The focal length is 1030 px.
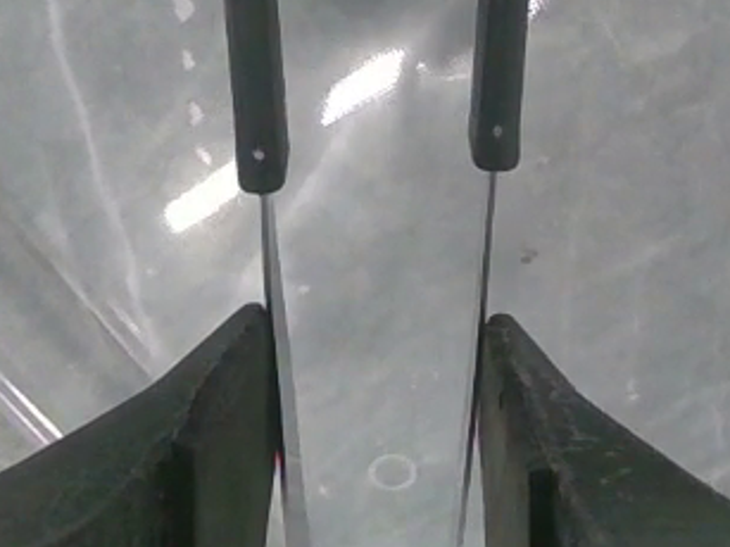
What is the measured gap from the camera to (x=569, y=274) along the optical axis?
0.211 m

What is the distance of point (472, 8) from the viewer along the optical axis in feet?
0.596

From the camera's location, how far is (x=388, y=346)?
0.223 metres

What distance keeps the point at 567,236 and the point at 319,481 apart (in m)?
0.086

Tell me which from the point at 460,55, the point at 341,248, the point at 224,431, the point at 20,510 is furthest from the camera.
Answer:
the point at 341,248

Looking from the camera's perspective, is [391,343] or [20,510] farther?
[391,343]

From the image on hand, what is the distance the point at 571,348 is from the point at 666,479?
137 millimetres

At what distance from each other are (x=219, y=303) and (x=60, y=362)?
0.130ft

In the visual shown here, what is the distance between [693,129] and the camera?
192 mm

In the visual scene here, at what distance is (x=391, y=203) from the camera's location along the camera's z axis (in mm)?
204

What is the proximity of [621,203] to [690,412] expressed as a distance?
0.192ft

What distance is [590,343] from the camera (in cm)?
22.1

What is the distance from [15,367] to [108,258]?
0.037m

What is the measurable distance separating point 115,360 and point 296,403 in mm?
40

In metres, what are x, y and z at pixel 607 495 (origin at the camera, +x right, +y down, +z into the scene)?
(0.019, 0.017, 0.081)

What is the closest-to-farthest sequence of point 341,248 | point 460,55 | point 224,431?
1. point 224,431
2. point 460,55
3. point 341,248

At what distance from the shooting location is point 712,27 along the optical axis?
18.1 cm

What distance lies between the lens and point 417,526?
0.253 meters

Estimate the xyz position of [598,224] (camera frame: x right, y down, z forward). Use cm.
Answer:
(4.7, -1.0, 20.5)

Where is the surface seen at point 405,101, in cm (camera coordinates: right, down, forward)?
(0.8, -3.2, 19.1)

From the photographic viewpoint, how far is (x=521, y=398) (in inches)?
4.16
